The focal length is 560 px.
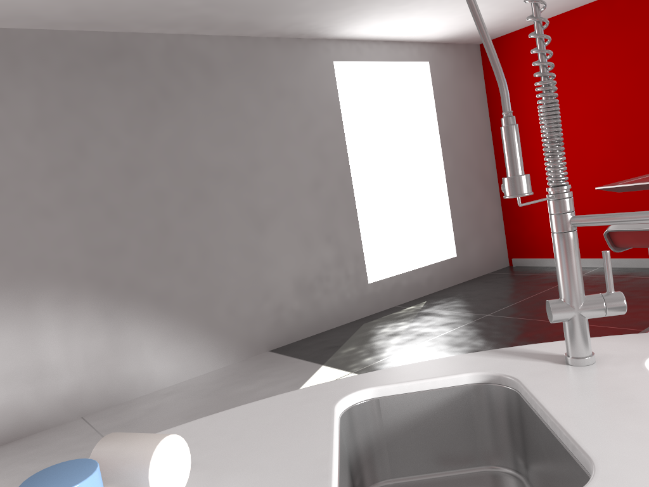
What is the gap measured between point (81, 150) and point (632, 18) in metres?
4.87

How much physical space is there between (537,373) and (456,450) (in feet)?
0.69

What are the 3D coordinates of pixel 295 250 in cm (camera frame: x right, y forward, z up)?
(-25, 489, -6)

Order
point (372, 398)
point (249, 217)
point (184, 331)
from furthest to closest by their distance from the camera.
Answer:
point (249, 217) > point (184, 331) > point (372, 398)

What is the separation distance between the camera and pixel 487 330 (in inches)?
168

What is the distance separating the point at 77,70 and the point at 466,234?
4192 millimetres

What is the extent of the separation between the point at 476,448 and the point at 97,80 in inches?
148

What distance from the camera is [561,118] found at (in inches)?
230

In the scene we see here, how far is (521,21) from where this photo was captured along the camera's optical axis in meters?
5.72

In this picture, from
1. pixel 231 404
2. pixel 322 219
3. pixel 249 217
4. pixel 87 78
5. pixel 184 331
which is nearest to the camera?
pixel 231 404

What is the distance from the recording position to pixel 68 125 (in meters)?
3.81

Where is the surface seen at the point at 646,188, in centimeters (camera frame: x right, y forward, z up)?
(183, 319, 31)

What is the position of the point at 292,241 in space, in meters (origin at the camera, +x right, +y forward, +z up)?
(-0.28, 4.87, 0.02)

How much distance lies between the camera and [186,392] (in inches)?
157

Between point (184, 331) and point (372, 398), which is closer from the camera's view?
point (372, 398)

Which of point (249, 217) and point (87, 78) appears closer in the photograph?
point (87, 78)

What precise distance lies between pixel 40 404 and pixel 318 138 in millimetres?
3023

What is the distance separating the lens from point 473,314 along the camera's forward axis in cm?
478

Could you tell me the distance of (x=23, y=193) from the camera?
364 cm

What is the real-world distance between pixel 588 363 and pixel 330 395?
45 cm

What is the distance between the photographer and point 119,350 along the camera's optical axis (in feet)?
13.1

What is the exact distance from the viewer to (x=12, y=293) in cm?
359

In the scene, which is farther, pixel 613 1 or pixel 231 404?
pixel 613 1
